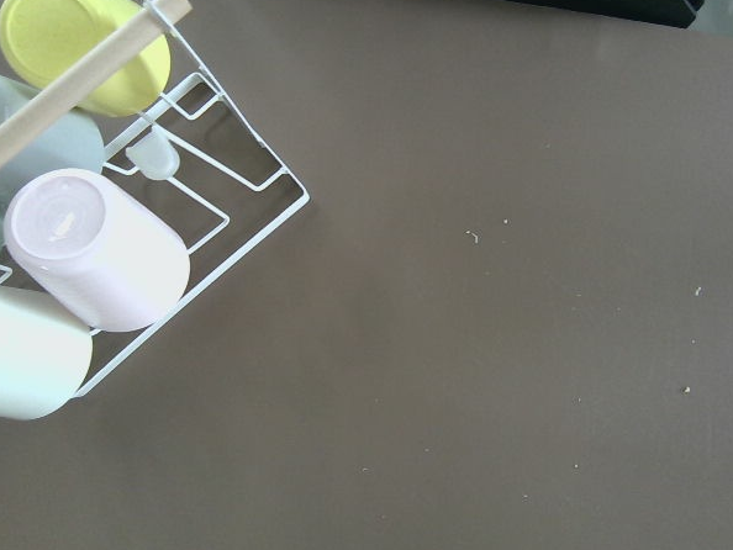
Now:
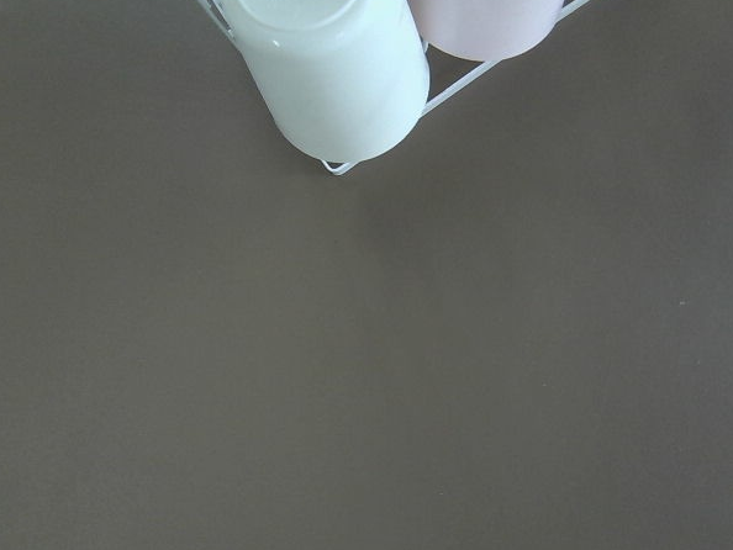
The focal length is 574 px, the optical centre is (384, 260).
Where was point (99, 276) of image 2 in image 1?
out of view
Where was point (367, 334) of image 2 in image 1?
[111, 530]
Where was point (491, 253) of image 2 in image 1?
[208, 447]
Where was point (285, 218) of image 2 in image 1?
[38, 438]
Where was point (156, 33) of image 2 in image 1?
out of view
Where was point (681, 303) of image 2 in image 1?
[362, 470]
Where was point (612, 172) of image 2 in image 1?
[297, 368]
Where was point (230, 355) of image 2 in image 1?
out of view
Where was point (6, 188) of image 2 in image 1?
out of view
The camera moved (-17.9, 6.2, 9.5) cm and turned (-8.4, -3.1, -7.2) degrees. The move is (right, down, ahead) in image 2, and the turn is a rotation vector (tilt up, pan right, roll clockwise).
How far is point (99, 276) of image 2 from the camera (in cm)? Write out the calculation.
Match in image 1: out of view, so can't triangulate
Estimated depth: about 35.5 cm
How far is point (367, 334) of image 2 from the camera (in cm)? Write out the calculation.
Match in image 1: (111, 530)
Lens distortion: small
Corrected for the turn = (111, 530) rotated by (8.4, 3.1, 7.2) degrees = (137, 397)
Shift in x = 137 - 367 = -230 px
Pixels from centre = 137 - 384 = -247 px
Depth = (focal length * move right - pixels from centre * move ahead) / shift = (574 * (-17.9) - (-247) * 9.5) / (-230) = (-10274.6 - (-2346.5)) / (-230) = -7928.1 / (-230) = 34.5 cm
